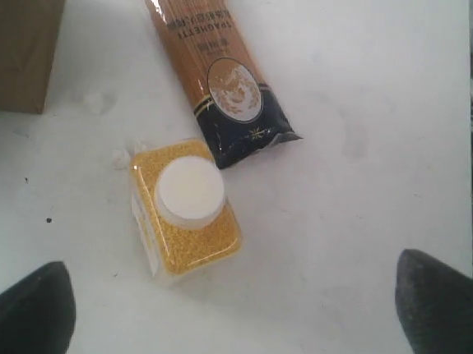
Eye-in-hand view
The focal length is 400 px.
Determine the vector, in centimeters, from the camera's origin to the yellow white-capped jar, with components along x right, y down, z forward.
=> -2.3, 2.0, 22.2
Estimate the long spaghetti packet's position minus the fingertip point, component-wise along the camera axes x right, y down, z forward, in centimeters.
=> -1.7, -13.8, 28.6
